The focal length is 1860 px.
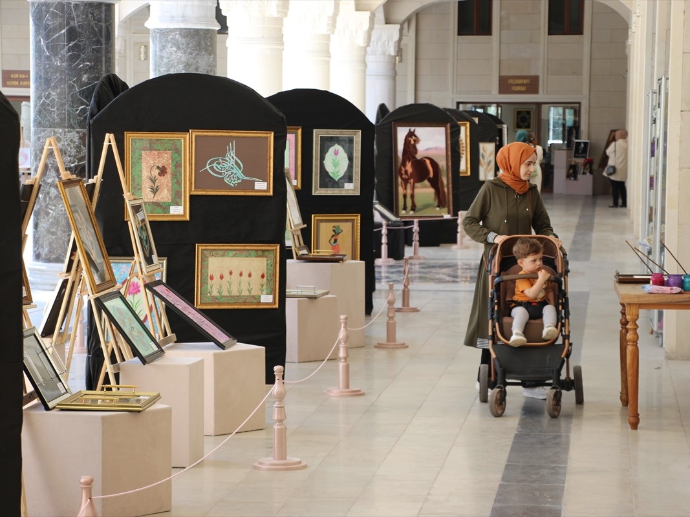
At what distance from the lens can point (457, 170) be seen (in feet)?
85.1

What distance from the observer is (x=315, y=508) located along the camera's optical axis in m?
8.21

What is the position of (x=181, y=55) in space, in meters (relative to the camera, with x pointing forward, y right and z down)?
(18.91, -1.66, -2.06)

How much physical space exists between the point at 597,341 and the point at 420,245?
573 inches

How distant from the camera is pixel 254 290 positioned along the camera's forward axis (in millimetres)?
12477

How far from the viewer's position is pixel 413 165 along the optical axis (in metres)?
25.2

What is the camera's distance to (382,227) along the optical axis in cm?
2574

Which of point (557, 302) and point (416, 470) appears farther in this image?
point (557, 302)

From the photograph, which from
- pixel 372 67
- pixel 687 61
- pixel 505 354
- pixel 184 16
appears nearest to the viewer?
pixel 505 354

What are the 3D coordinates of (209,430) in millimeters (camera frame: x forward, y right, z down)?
(10463, -764, 966)

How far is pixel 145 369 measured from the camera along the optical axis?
30.2 ft

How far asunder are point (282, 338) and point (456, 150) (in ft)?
44.9

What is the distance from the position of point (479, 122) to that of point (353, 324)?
62.8 feet

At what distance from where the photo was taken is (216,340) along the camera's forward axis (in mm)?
10332

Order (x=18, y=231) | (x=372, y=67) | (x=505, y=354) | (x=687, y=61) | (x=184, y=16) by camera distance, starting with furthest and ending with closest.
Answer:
(x=372, y=67)
(x=184, y=16)
(x=687, y=61)
(x=505, y=354)
(x=18, y=231)

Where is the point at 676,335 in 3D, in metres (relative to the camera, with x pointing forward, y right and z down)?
(14.14, 2.52, 0.58)

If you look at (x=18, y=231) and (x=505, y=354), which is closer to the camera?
(x=18, y=231)

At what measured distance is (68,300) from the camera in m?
9.52

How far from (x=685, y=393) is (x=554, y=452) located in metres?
2.68

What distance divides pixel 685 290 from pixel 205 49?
9.35 metres

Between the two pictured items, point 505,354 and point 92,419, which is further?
point 505,354

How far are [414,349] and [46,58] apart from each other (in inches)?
189

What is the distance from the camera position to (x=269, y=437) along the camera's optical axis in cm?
1043
